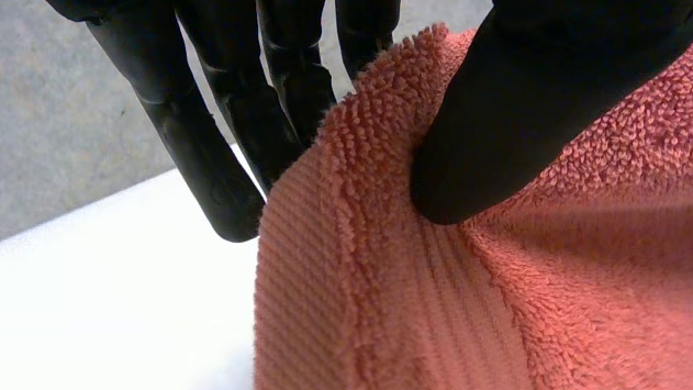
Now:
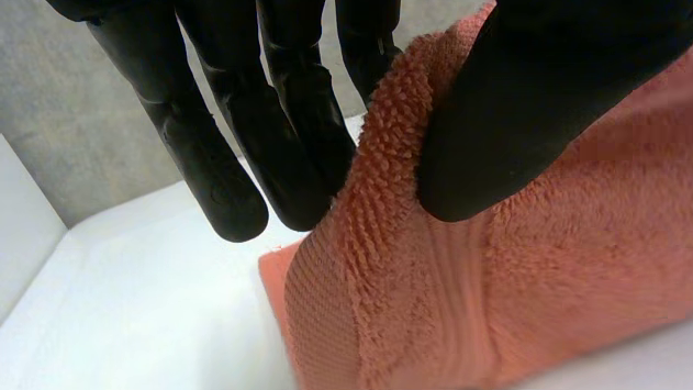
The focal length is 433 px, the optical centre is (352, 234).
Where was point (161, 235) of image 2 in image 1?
[1, 299]
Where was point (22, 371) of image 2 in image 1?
out of view
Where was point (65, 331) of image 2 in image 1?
out of view
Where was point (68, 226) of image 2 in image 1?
out of view
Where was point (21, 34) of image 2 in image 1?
out of view
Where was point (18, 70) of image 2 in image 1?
out of view
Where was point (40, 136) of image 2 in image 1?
out of view
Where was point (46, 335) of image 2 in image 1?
out of view
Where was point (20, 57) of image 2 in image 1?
out of view
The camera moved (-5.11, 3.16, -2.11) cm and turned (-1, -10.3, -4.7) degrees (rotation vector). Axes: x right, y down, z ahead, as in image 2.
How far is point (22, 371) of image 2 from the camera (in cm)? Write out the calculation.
Match in image 1: out of view, so can't triangulate
Depth ≈ 35.7 cm
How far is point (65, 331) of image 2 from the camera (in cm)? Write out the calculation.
Match in image 1: out of view, so can't triangulate
Depth ≈ 39.4 cm
